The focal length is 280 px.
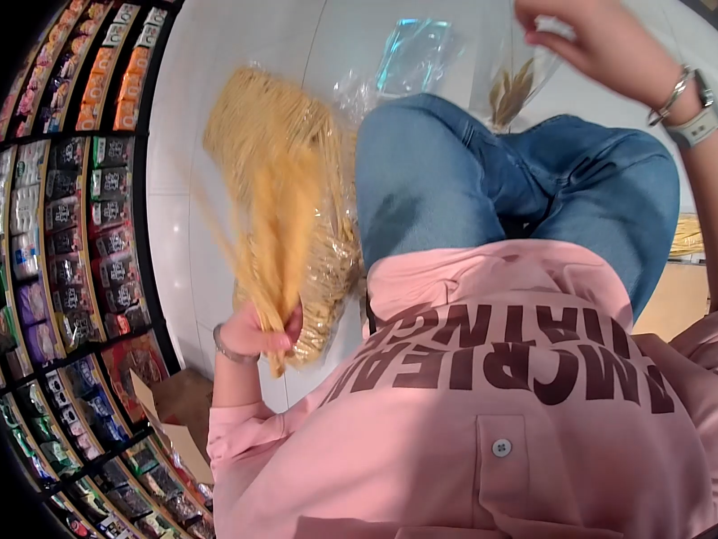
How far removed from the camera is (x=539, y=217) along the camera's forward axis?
0.45m

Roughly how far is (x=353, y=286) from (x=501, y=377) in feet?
1.95

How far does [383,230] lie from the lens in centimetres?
38.9

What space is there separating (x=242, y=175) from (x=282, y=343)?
1.875 feet

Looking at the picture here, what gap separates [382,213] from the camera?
15.14 inches

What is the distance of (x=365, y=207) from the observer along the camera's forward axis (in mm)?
405

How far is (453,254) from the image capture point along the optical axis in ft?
1.15

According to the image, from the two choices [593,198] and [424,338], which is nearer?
[424,338]

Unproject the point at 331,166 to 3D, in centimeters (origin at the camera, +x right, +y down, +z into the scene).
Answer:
(-6.6, -22.7, 58.8)

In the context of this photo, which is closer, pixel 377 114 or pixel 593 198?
pixel 593 198

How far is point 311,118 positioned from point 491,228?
1.571ft

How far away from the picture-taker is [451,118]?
0.35m

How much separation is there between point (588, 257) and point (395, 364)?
0.962 ft

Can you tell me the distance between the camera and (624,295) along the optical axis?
239 mm

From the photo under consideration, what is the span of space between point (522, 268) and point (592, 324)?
13.0cm

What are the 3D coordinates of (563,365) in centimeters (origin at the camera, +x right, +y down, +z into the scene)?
(12.8, 6.3, 13.3)

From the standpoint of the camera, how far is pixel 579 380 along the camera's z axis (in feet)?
0.39

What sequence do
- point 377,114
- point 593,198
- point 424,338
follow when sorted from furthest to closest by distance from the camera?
point 377,114 → point 593,198 → point 424,338

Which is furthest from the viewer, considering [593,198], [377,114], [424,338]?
[377,114]

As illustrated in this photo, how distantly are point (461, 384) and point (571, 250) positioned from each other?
267mm

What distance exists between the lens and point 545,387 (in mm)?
135

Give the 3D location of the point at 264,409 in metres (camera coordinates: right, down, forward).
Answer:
(-0.135, 0.191, 0.331)
